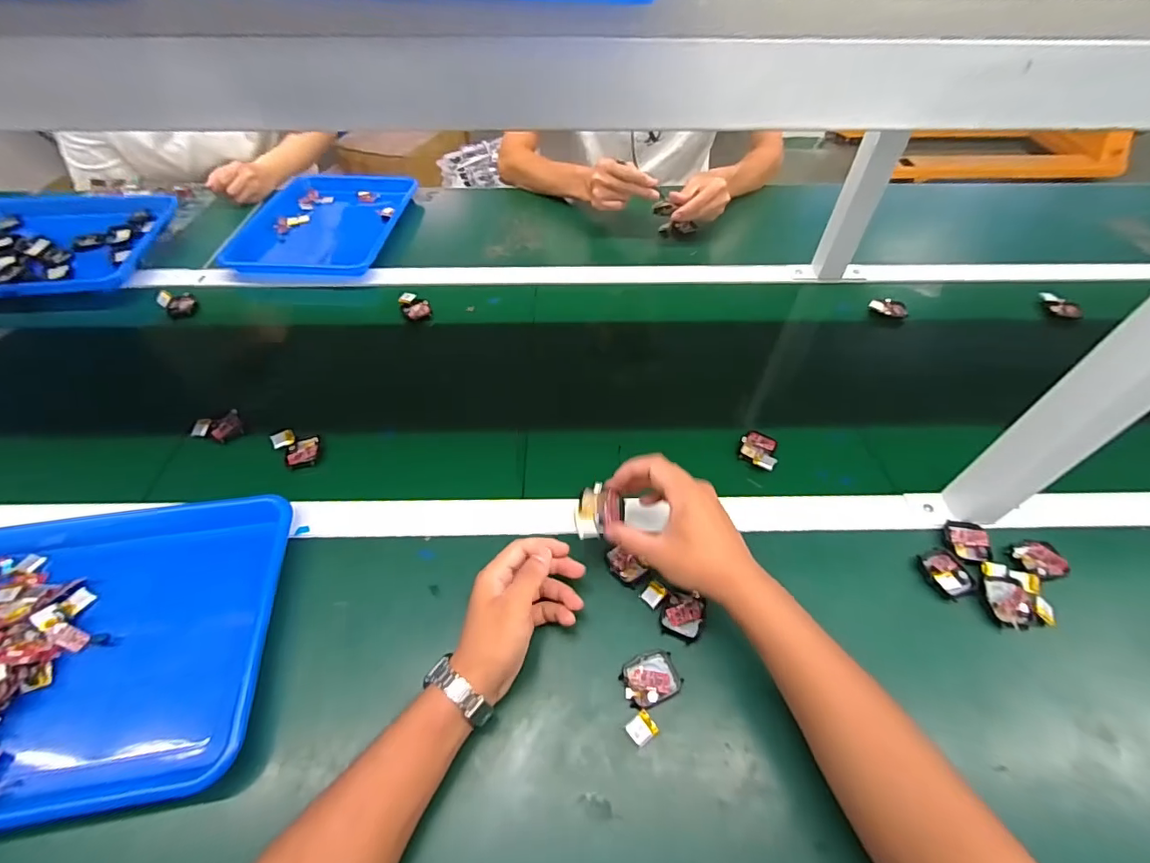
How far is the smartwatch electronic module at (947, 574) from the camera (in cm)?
48.0
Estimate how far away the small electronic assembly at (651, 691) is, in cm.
41.7
